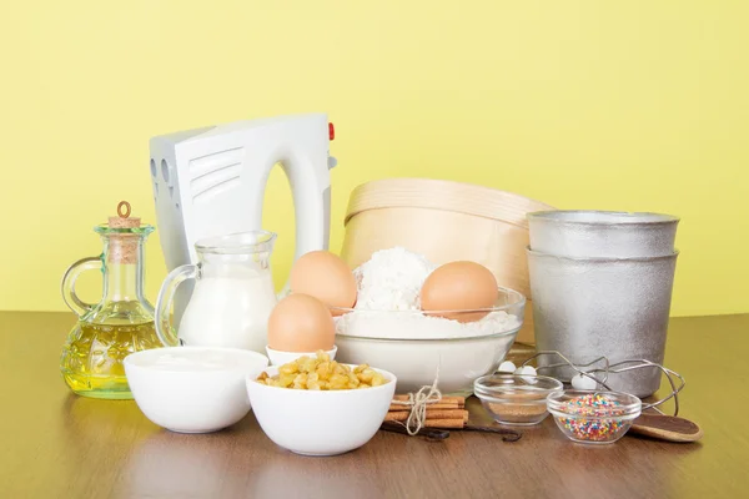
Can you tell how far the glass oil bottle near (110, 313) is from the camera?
1271 millimetres

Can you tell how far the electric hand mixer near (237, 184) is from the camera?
1348 millimetres

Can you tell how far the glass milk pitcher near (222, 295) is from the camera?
1233 millimetres

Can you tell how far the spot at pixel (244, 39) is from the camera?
1754 millimetres

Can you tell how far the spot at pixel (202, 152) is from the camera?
1324 millimetres

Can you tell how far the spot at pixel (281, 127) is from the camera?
1379 millimetres

